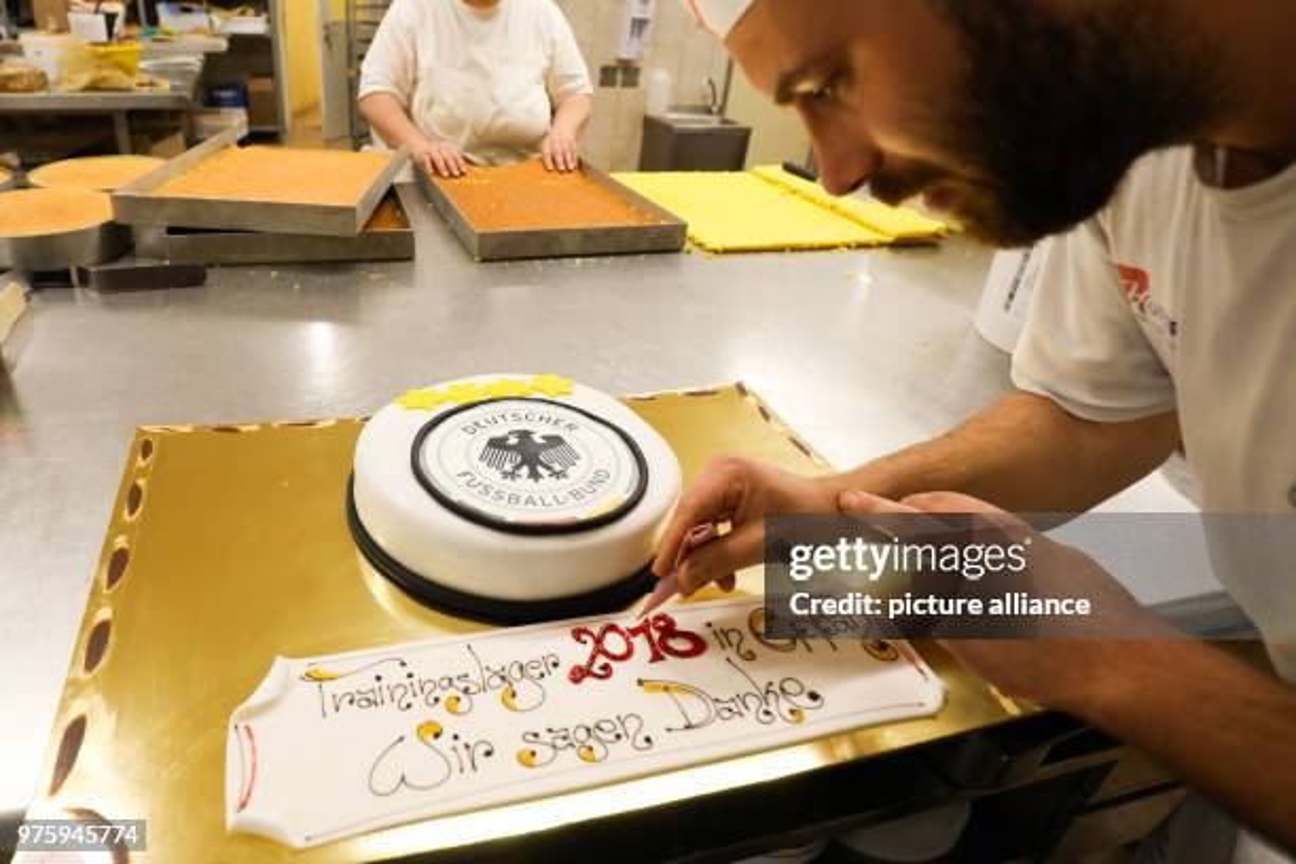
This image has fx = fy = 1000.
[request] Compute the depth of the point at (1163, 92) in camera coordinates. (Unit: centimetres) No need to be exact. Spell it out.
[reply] Eighty-nine centimetres
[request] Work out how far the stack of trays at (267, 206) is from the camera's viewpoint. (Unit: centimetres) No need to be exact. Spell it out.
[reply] One hundred sixty-two centimetres
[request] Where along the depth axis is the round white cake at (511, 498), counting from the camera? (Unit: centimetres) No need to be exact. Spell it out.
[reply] One hundred centimetres
